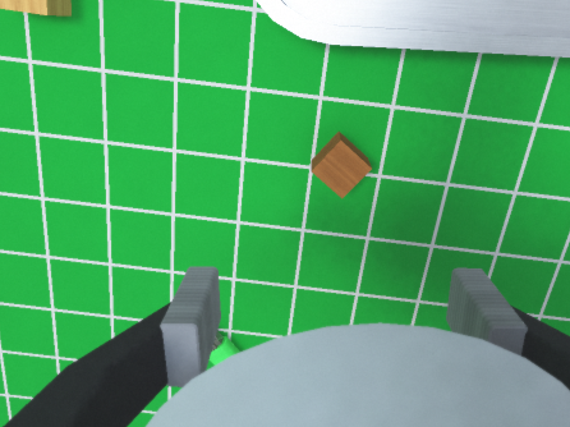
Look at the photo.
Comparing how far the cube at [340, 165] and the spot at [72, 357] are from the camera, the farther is the spot at [72, 357].
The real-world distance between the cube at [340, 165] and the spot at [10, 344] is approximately 24.2 cm.
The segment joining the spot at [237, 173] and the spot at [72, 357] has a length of 16.8 cm.
